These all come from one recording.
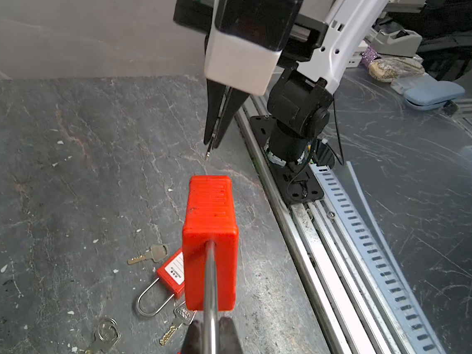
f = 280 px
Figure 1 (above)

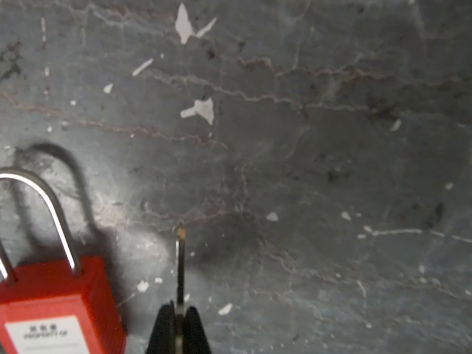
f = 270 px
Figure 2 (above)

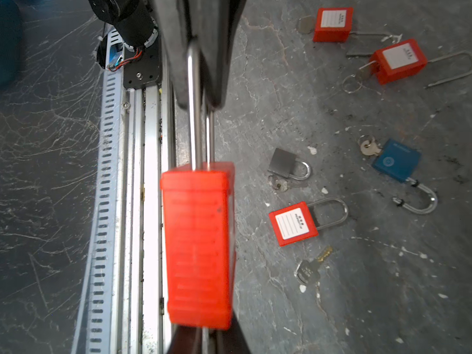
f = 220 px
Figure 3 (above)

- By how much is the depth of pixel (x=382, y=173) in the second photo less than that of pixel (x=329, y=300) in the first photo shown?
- 0.27 m.
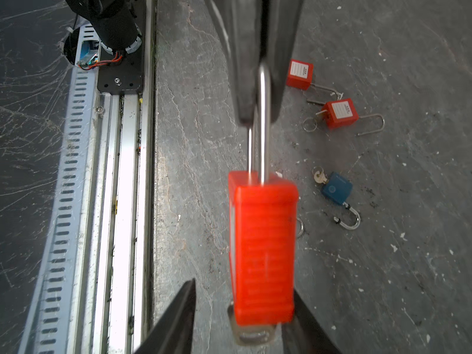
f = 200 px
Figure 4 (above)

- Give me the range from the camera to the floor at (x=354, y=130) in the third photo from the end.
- 0.10 m.
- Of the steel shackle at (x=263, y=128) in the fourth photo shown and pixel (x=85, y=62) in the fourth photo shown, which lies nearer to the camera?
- The steel shackle at (x=263, y=128) in the fourth photo shown.
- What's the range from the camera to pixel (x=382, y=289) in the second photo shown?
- 0.13 m.
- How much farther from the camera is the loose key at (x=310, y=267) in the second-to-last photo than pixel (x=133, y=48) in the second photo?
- 0.19 m.
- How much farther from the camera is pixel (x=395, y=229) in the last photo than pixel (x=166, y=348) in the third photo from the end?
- 0.23 m.
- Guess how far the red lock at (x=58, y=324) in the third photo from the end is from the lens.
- 0.09 m.
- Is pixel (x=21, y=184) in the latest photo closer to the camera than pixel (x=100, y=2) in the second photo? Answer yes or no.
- No.
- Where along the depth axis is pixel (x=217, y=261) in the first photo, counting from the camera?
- 0.10 m.
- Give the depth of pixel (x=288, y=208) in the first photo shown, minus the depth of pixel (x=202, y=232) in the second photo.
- 0.35 m.
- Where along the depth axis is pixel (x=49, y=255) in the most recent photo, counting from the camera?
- 0.27 m.
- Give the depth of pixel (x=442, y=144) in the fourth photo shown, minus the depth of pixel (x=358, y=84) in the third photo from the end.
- 0.25 m.
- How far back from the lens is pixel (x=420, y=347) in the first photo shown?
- 0.35 m.
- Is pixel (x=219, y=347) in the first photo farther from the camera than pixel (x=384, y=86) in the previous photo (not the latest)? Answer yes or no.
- No.
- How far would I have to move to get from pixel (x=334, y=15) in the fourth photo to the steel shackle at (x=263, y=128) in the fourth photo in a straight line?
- 0.50 m.
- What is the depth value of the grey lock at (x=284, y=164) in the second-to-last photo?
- 0.29 m.
